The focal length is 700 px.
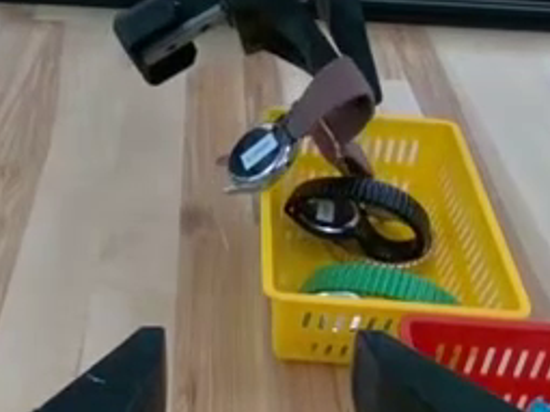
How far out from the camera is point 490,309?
1.080ft

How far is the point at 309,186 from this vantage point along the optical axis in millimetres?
392

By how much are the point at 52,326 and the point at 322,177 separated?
16.5 centimetres

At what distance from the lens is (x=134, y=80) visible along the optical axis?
0.53 m

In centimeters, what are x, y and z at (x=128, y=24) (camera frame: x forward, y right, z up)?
(33.4, -7.1, 8.7)

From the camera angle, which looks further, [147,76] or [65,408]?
[147,76]

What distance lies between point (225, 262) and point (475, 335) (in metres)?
0.14

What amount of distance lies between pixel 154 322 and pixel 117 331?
1.9 centimetres

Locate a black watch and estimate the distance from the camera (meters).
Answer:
(354, 218), 0.392 meters

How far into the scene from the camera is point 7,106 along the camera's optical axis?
0.48 meters

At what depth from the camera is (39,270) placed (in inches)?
14.20

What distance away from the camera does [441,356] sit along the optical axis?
0.30 m

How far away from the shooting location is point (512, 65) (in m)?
0.62

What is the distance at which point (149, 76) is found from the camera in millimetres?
367

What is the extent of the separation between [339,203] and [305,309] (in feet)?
0.35

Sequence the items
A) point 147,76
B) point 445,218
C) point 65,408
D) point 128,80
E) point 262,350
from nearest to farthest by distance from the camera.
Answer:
point 65,408
point 262,350
point 147,76
point 445,218
point 128,80

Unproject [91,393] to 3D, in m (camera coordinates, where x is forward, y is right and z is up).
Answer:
(0.078, -0.021, -0.022)

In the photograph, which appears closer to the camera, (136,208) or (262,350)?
(262,350)
